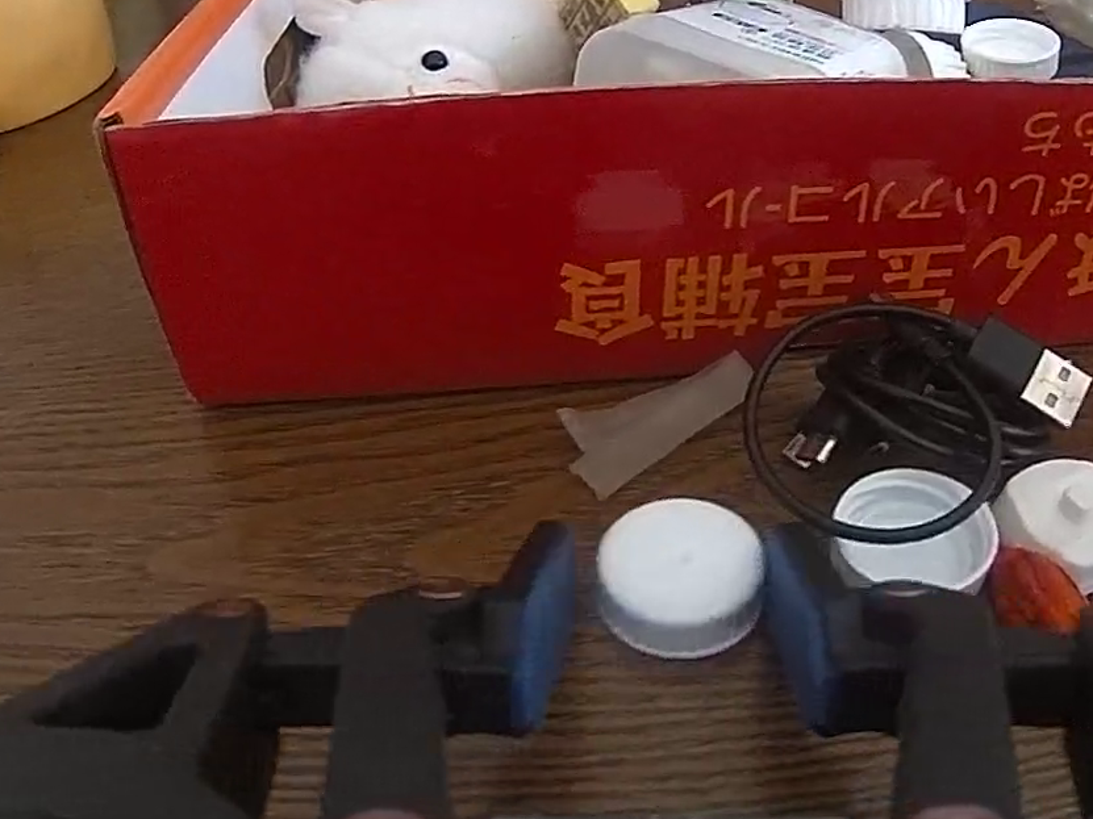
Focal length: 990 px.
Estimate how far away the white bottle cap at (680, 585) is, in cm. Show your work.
Real size ≈ 2.6 cm
Opposite edges: (680, 498), (680, 660)
Size in pixels = 660 - 498 = 162 px
Distance from the camera = focal length * real size / size in pixels = 990 * 2.6 / 162 = 15.9 cm
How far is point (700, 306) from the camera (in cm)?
20.3
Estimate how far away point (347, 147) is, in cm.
17.1
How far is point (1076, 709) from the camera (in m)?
0.088
